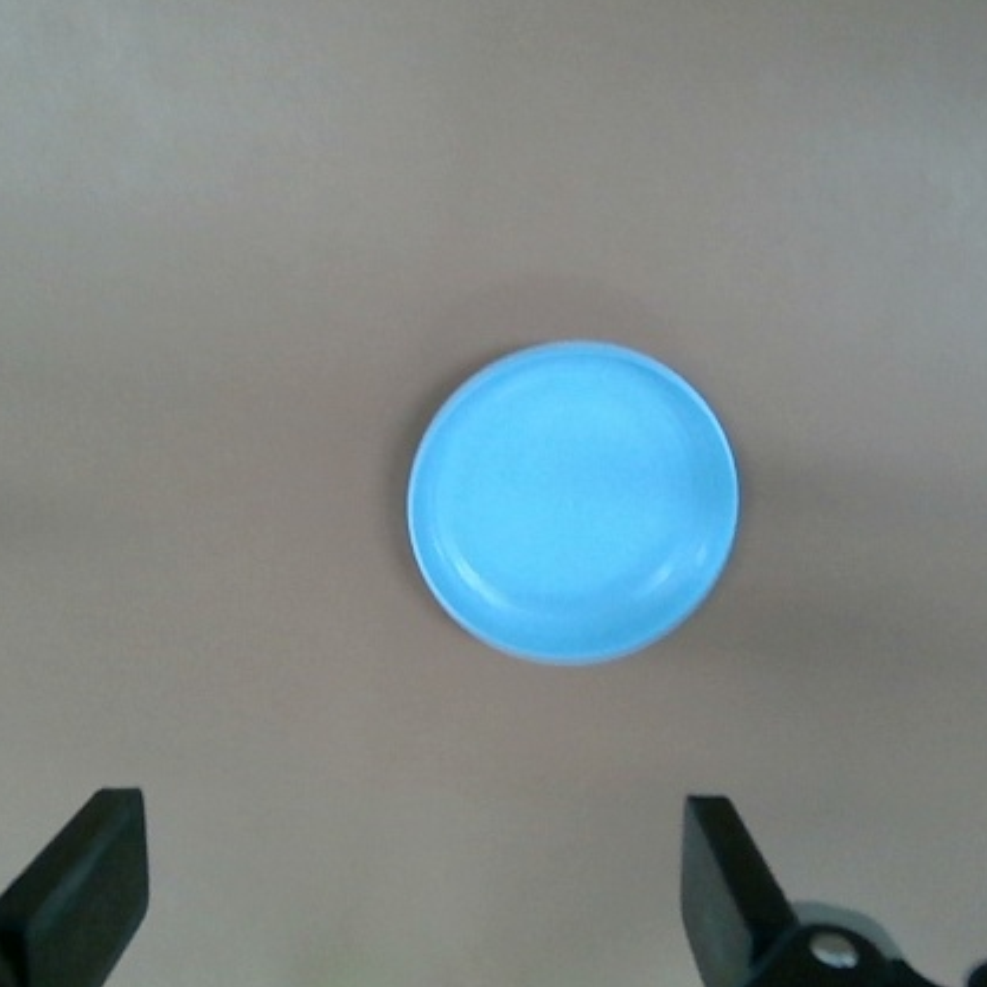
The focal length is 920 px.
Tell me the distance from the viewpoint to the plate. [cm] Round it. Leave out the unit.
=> 57
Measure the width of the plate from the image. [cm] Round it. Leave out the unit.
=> 20
